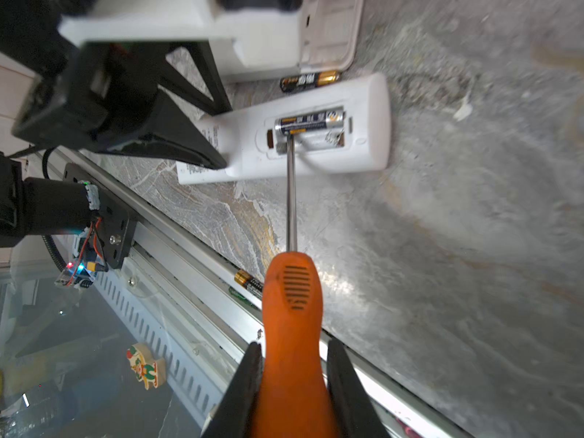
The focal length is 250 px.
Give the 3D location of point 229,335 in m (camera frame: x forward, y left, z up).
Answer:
(0.210, 0.053, -0.093)

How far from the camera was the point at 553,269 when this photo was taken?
0.363 feet

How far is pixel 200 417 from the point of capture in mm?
217

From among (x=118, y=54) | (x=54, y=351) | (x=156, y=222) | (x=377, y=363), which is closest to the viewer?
(x=118, y=54)

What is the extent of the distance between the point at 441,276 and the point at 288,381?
0.104 meters

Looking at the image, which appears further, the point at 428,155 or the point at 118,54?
the point at 428,155

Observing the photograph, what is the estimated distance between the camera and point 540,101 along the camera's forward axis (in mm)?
114

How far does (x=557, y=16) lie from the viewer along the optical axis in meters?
0.112

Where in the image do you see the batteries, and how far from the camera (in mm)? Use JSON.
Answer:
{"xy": [310, 120], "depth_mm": 146}

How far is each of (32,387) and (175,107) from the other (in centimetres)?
58.6

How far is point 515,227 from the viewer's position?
0.385 ft

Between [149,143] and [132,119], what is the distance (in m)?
0.039

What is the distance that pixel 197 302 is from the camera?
23.0 cm

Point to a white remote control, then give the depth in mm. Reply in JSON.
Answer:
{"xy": [367, 125], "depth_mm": 133}

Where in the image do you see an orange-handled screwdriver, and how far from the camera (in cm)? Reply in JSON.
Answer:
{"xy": [291, 303], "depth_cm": 8.4}

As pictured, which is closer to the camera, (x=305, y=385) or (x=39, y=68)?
(x=305, y=385)

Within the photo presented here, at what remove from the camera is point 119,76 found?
0.343 ft

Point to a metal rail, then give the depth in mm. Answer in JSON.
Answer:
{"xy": [192, 265], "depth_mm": 235}

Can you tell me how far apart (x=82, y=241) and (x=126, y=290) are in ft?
0.396

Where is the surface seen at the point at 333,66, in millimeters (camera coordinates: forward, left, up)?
(159, -27, 94)

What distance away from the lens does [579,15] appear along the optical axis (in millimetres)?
108
